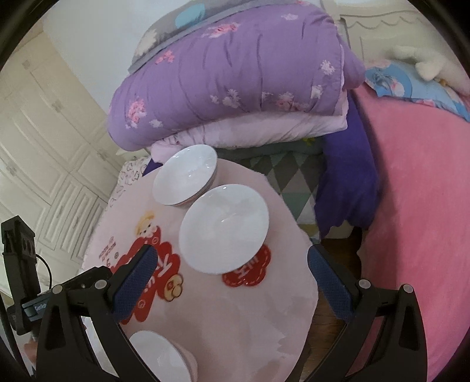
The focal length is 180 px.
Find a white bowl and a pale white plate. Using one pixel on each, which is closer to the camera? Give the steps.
White bowl: pixel (188, 173), depth ≈ 32.6 cm
Pale white plate: pixel (224, 228), depth ≈ 24.7 cm
Depths: 24.7 < 32.6
Closer to the camera: pale white plate
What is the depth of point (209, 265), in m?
0.190
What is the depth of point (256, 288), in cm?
20.5
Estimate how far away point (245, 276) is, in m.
0.219
